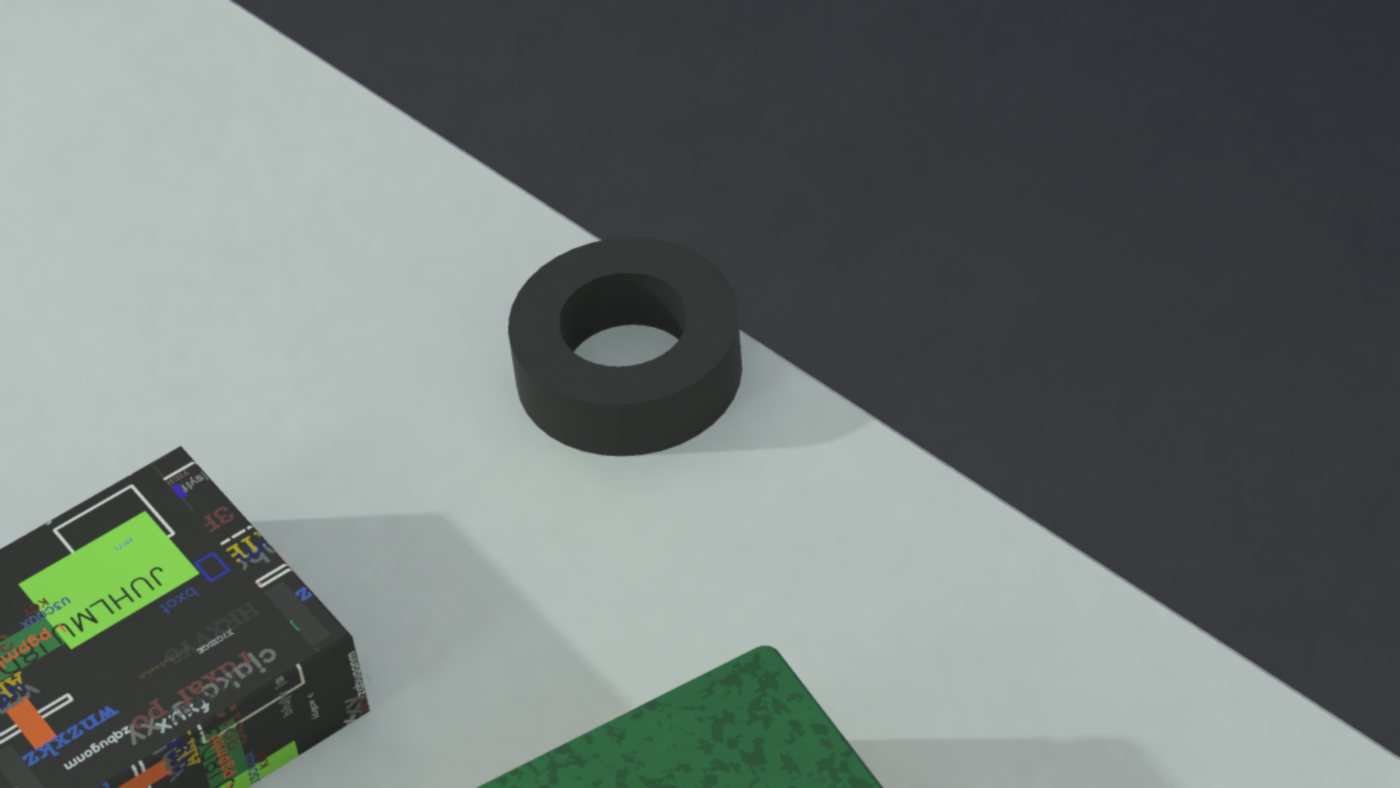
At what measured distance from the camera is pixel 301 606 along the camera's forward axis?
2.264 feet

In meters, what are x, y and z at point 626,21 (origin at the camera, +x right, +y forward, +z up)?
(-0.052, 2.151, 0.261)

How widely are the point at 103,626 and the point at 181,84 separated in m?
0.218

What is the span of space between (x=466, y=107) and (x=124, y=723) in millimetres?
1455

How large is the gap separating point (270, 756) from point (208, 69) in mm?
246

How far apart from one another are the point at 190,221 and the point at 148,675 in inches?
7.00

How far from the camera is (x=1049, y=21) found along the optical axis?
212.4 cm

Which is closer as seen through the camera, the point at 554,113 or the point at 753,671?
the point at 753,671

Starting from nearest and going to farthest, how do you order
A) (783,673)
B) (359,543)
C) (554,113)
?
(783,673), (359,543), (554,113)

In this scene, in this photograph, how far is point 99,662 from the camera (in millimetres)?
683

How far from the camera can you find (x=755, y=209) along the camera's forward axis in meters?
2.016

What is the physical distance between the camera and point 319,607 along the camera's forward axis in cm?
69.0

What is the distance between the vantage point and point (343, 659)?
2.255ft

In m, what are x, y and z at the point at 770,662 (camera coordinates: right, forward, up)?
(0.015, 0.663, -0.058)

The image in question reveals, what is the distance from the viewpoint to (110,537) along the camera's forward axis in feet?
2.321

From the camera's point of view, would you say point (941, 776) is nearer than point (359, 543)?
Yes

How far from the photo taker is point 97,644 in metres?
0.686

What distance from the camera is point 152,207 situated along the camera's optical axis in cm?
82.4

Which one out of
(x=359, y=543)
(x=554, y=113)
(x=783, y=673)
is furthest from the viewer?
(x=554, y=113)

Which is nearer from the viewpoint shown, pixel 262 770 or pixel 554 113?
pixel 262 770

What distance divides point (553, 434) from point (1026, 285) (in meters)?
1.224

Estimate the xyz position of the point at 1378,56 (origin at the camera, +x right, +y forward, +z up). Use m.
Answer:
(0.460, 2.079, 0.229)

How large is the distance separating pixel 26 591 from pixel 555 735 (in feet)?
0.409
